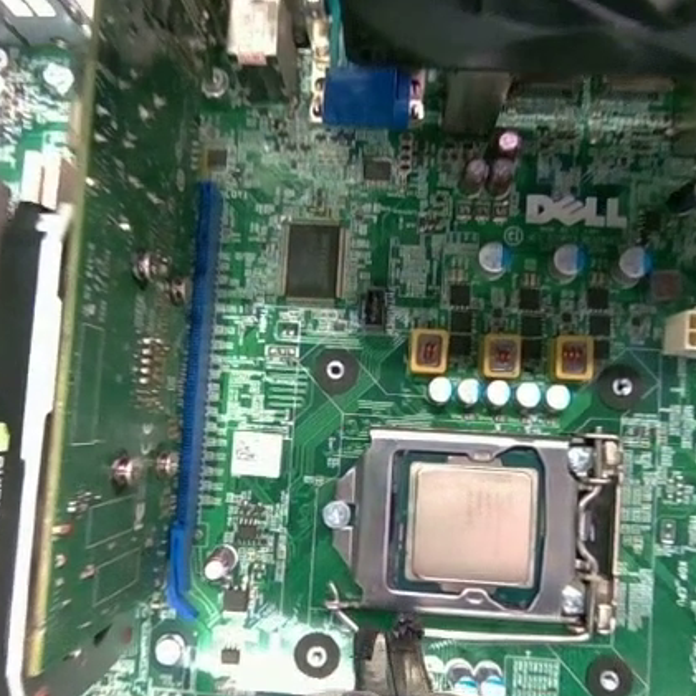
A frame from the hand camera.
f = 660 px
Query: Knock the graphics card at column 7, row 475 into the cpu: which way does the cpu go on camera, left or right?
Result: Right
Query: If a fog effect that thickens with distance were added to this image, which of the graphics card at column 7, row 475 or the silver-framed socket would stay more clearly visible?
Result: The graphics card
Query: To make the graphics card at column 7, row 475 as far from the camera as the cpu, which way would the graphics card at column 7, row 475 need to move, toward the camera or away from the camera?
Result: Away from the camera
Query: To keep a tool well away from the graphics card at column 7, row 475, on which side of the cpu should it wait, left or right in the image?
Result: Right
